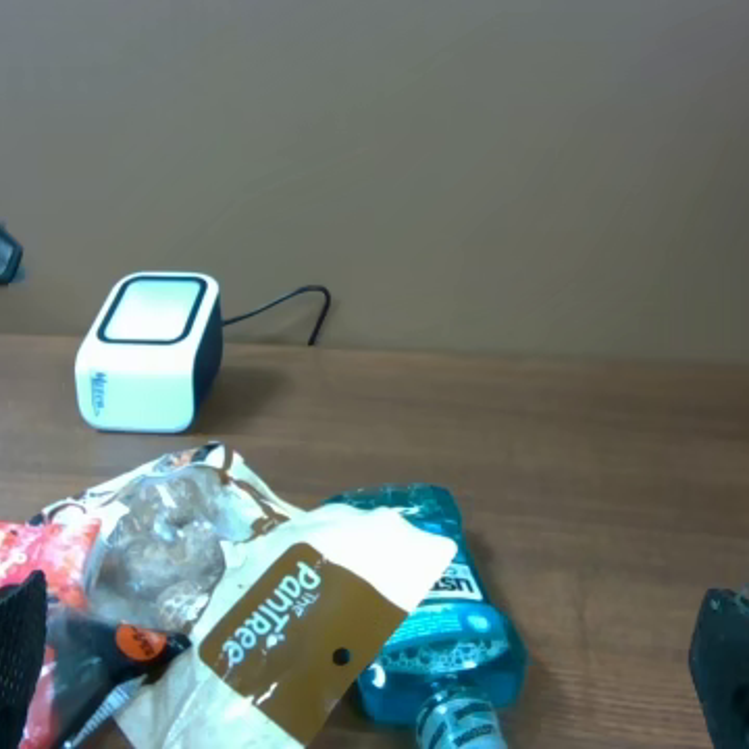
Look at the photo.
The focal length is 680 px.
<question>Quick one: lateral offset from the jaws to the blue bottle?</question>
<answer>That's 1.1 inches to the right.</answer>
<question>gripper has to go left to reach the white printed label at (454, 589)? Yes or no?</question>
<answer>No</answer>
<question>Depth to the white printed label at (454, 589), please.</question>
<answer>I'd estimate 11.9 inches.</answer>
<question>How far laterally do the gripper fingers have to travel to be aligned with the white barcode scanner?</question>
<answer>Just about 6.2 inches to the left.</answer>
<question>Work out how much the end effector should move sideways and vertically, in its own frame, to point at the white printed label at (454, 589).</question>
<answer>The gripper should go 1.5 inches to the right and 5.7 inches down.</answer>
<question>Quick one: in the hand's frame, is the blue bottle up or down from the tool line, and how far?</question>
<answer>Estimate: 6.0 inches down.</answer>
